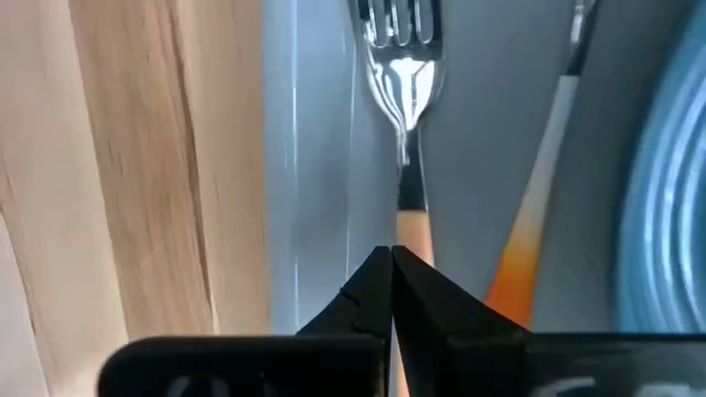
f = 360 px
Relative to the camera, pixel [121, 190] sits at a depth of 13.8 centimeters.
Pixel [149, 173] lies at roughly 13.5 centimeters from the camera.
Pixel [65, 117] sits 13.5 centimeters from the camera.
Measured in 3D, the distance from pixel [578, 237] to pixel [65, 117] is 18.6 centimeters.
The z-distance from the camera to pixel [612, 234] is 10.6 centimeters.
